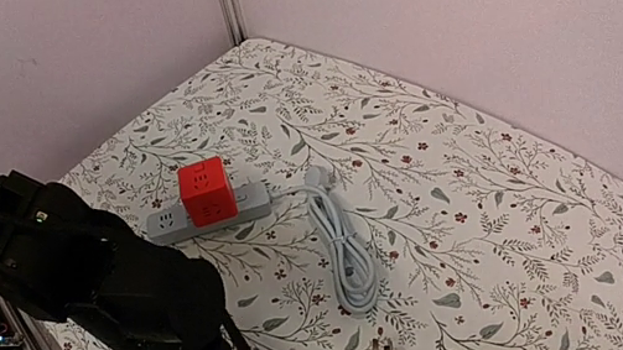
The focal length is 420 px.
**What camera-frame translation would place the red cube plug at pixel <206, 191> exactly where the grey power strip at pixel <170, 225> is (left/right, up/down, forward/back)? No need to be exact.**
6 centimeters left, 4 centimeters down, 7 centimeters forward

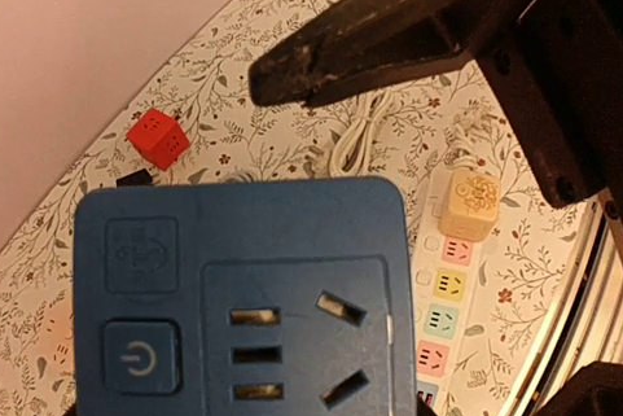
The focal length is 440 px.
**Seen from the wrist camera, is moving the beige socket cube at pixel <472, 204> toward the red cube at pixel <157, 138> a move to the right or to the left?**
left

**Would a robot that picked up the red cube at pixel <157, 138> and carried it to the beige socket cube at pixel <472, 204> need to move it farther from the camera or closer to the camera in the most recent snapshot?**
closer

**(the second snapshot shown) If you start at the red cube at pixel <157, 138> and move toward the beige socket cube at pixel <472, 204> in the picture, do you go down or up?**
down

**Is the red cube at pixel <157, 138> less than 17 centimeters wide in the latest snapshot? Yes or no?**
yes

